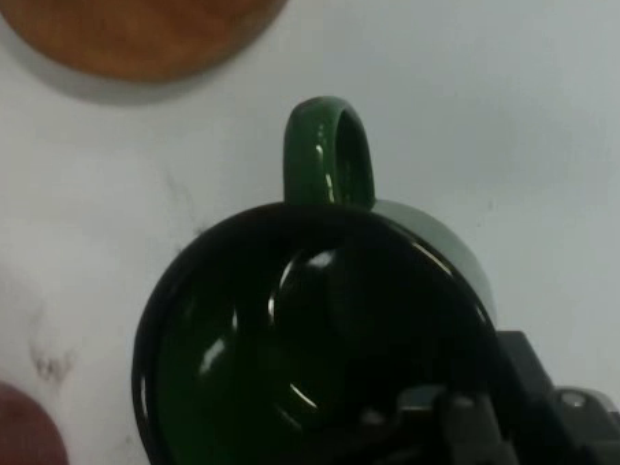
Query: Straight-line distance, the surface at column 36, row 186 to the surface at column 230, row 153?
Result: Around 3.6 inches
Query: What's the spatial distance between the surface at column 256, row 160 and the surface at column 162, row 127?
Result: Around 1.8 inches
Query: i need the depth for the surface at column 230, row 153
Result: Around 14.3 inches
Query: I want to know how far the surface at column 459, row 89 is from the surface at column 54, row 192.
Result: Around 7.3 inches
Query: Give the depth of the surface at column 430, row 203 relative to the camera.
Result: Around 13.4 inches
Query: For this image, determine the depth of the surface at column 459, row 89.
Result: Around 13.5 inches
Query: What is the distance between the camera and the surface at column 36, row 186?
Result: Around 15.1 inches
